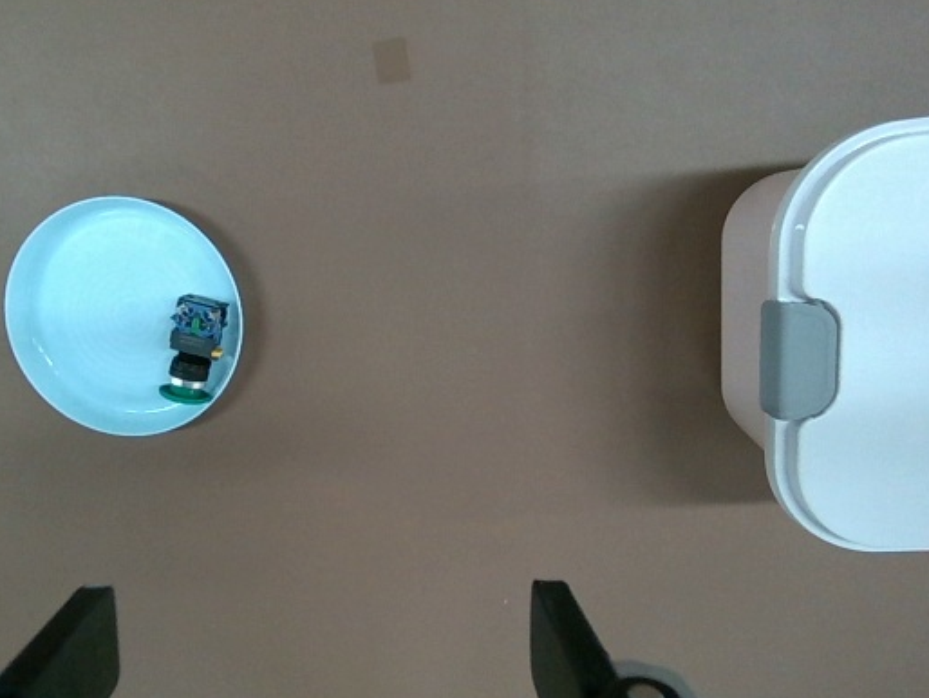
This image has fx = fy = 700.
1. How far to go forward till I'm level with the light blue plate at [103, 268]? Use mm. Use a full sentence.
In the gripper's forward direction, the gap from the tips to the light blue plate measures 384 mm.
2. to point at the light blue plate how must the gripper move in left right and up down
Use mm. Use a full sentence.
Getting the TCP in line with the light blue plate takes 198 mm to the left and 78 mm up.
